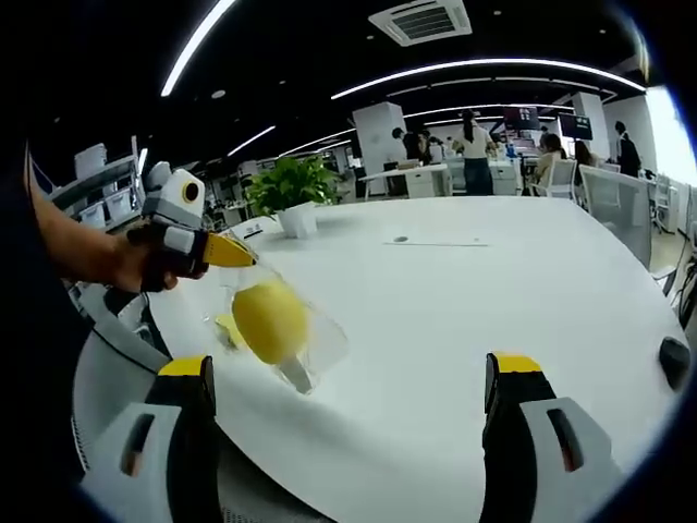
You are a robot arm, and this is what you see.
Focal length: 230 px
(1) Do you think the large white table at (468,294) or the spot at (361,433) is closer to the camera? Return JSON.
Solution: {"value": "spot at (361,433)"}
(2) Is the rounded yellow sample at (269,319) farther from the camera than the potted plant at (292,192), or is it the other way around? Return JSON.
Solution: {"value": "potted plant"}
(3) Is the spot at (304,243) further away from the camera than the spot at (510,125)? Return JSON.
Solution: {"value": false}
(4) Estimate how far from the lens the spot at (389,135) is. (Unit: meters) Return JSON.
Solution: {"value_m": 5.050}
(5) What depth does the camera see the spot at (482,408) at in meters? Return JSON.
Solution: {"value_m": 0.165}
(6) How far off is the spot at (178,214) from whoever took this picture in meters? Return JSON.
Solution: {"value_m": 0.209}
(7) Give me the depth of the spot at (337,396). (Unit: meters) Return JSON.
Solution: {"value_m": 0.231}
